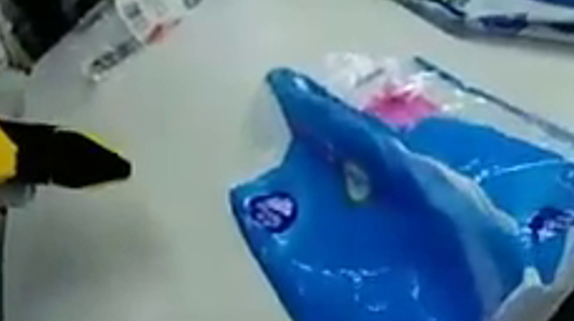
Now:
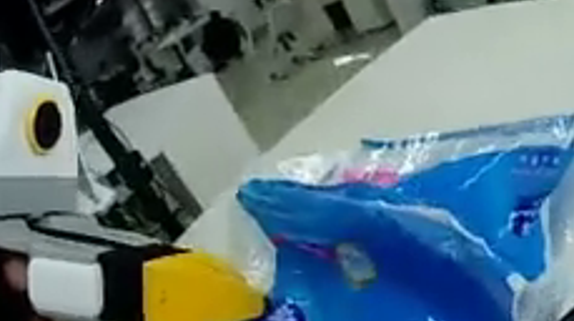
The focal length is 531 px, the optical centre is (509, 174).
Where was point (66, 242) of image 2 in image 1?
moved
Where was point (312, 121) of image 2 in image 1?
out of view
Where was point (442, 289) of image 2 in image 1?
moved
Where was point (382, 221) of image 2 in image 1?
moved
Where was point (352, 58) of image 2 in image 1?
out of view
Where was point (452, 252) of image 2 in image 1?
moved
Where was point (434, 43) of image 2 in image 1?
out of view
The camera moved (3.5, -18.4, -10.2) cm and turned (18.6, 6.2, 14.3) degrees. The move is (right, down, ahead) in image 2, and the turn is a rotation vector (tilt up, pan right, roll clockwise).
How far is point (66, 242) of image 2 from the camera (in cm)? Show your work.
In image 1: it moved, so can't triangulate
Depth by eye: about 16.3 cm
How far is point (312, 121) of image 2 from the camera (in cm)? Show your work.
In image 1: out of view, so can't triangulate
Depth by eye: about 97.0 cm
